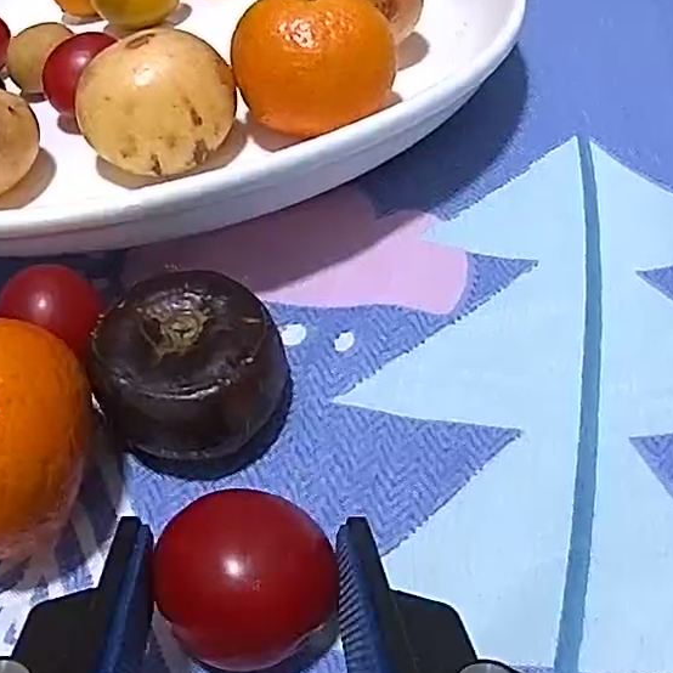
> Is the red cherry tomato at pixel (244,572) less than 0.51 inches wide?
no
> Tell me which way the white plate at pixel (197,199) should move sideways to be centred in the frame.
right
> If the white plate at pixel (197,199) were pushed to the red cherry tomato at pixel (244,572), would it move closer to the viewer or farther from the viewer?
closer
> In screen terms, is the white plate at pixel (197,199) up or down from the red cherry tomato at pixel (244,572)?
up
